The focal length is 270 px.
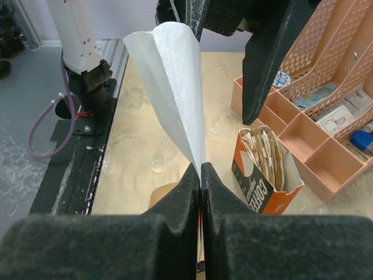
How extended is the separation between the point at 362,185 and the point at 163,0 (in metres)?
0.579

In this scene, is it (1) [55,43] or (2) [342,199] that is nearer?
(2) [342,199]

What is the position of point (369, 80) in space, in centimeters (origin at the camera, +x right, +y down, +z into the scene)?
(46.8, -15.1, 65.2)

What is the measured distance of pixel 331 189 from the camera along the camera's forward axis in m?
0.547

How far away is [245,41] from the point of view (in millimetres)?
842

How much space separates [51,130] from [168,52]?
25.14 inches

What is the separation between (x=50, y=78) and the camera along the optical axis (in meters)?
0.777

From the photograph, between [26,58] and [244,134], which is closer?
[244,134]

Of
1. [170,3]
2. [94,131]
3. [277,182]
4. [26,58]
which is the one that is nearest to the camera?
[170,3]

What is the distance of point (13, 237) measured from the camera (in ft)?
0.114

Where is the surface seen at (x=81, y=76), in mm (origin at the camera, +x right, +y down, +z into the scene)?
(-220, -132, 573)

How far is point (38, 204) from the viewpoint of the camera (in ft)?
1.786

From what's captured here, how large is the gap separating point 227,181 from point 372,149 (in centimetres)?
35.3

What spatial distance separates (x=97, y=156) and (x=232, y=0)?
511mm

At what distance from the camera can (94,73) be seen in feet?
1.937

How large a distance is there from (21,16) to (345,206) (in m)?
0.986

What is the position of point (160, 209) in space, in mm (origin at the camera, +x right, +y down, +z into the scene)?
(-8, 21, 84)

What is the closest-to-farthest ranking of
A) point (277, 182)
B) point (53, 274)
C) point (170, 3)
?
1. point (53, 274)
2. point (170, 3)
3. point (277, 182)

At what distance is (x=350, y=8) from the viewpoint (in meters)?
0.543

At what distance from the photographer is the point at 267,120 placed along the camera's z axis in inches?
24.71

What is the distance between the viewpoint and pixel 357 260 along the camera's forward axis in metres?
0.030

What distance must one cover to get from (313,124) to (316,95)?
156mm

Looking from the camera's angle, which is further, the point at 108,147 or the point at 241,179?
the point at 108,147
